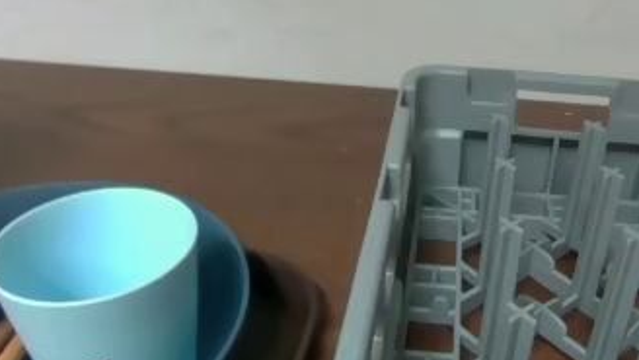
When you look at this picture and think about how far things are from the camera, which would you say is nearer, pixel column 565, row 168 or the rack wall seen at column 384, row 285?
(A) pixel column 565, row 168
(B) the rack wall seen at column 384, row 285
B
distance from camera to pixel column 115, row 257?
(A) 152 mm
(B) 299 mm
B
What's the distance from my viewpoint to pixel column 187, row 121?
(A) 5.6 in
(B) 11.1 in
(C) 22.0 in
C
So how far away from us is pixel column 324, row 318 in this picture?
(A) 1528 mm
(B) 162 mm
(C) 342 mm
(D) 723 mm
C
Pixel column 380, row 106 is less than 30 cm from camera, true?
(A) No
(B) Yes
A
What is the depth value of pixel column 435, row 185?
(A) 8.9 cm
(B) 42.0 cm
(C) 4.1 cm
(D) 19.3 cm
B
